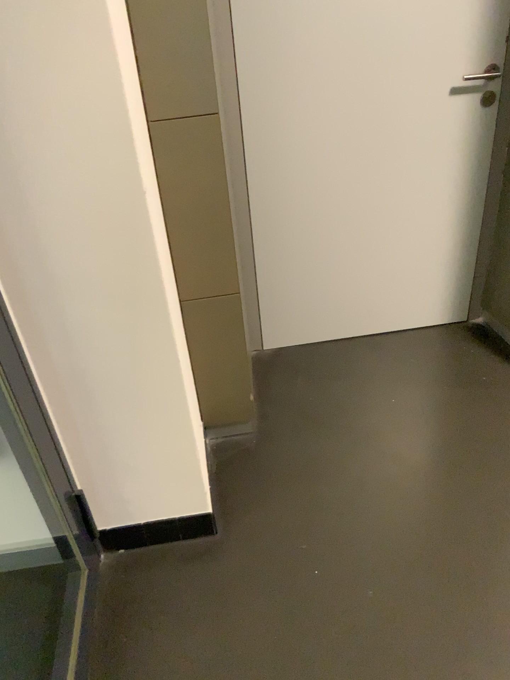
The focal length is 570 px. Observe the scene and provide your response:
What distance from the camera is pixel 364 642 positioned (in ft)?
4.51

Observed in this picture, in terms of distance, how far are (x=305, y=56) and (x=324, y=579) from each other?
1.56 meters

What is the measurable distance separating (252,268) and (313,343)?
0.45 m

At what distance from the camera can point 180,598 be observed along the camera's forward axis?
4.96 ft

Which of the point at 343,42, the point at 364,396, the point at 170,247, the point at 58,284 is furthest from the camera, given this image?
the point at 364,396

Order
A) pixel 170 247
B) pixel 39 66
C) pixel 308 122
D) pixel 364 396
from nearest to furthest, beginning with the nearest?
1. pixel 39 66
2. pixel 170 247
3. pixel 308 122
4. pixel 364 396

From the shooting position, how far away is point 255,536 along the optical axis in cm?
165

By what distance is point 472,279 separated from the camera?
2.34m

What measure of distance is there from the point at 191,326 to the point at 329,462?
2.10 feet

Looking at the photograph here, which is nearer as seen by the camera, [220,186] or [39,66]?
[39,66]

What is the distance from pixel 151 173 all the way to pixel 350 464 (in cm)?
114

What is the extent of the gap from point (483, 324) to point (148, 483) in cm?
150

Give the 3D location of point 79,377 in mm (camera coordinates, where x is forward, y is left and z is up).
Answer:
(1325, 407, -104)

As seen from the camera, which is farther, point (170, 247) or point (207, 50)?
point (170, 247)

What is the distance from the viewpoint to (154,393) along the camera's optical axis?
1375 mm

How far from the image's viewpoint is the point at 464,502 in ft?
5.52

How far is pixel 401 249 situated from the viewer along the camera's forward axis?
7.34 ft

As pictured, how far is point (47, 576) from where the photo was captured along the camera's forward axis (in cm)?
163

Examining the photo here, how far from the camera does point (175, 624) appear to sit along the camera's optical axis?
1.45 m

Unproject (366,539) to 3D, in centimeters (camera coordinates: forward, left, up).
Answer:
(161, -32, -59)

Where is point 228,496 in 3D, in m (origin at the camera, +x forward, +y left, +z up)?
(1.78, 0.08, -0.52)

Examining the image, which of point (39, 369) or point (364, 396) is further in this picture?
point (364, 396)

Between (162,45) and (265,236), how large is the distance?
3.06 ft
